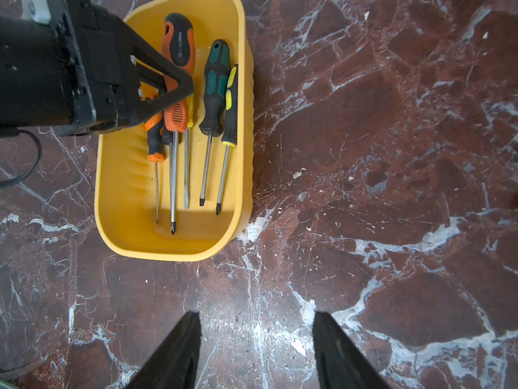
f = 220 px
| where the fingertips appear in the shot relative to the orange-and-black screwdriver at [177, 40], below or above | below |
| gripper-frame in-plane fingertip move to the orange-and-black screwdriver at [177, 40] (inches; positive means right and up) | (-3.0, 4.6) |
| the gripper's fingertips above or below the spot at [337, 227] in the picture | below |
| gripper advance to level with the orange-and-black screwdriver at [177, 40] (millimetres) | 178 |
